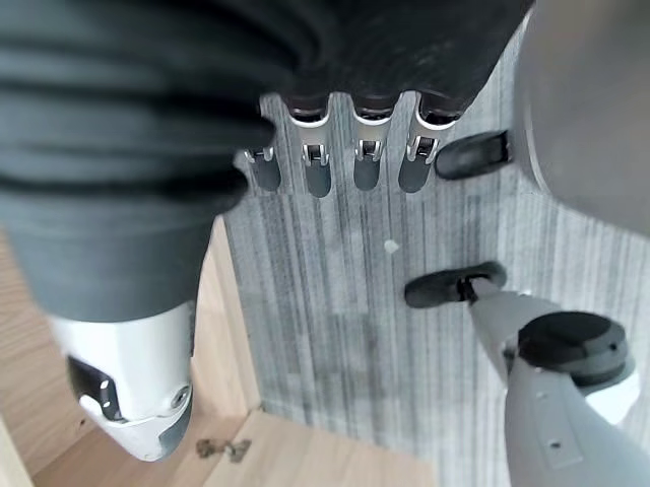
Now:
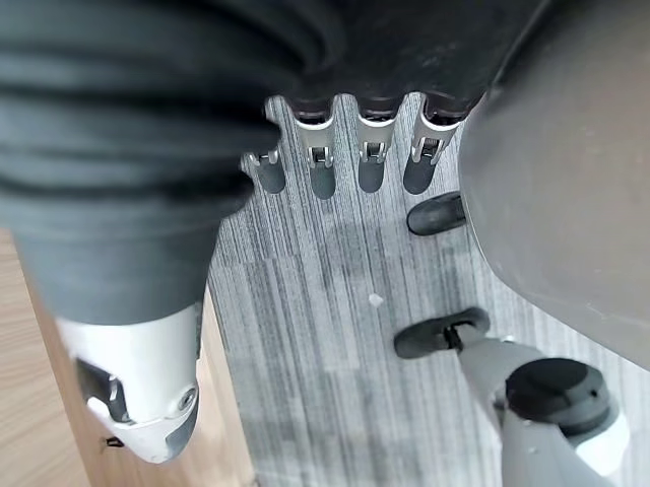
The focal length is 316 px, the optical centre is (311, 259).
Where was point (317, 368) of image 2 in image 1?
[326, 310]
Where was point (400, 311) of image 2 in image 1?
[415, 260]
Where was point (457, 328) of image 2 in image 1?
[472, 280]
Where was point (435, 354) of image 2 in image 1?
[445, 305]
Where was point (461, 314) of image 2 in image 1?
[478, 267]
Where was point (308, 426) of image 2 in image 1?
[313, 362]
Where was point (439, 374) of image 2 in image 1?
[446, 325]
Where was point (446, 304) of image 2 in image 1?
[463, 256]
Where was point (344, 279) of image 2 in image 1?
[361, 222]
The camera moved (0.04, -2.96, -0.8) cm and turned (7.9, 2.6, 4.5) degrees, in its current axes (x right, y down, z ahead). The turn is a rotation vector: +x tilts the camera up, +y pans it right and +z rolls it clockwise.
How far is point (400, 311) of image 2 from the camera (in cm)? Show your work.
In image 1: (415, 260)
Lens distortion: small
Corrected for the turn = (415, 260) rotated by (-7.9, -2.6, -4.5) degrees = (402, 296)
Disparity in y = 296 − 311 = -15 px
Pixels from centre = 296 − 259 = 37 px
Depth = (focal length × move down − pixels from centre × move ahead) / disparity = (316 × (-2.96) − 37 × (-0.8)) / (-15) = (-935.36 − (-29.6)) / (-15) = -905.76 / (-15) = 60.4 cm
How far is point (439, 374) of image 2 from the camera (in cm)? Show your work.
In image 1: (446, 325)
Lens distortion: small
Corrected for the turn = (446, 325) rotated by (-7.9, -2.6, -4.5) degrees = (440, 360)
Disparity in y = 360 − 374 = -14 px
Pixels from centre = 360 − 259 = 101 px
Depth = (focal length × move down − pixels from centre × move ahead) / disparity = (316 × (-2.96) − 101 × (-0.8)) / (-14) = (-935.36 − (-80.8)) / (-14) = -854.56 / (-14) = 61.0 cm
